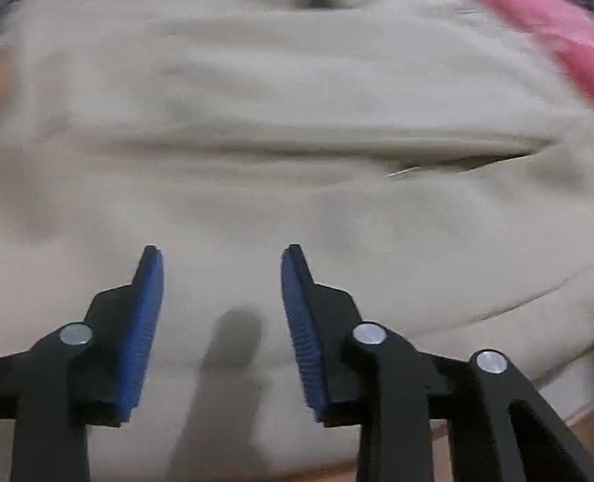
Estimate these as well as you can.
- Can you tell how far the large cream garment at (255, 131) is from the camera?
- around 19 cm
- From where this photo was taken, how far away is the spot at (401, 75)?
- around 28 cm
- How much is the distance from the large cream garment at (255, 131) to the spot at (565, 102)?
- around 32 cm
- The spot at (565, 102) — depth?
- around 32 cm
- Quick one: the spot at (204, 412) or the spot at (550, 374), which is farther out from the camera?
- the spot at (550, 374)
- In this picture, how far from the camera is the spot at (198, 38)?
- around 24 cm
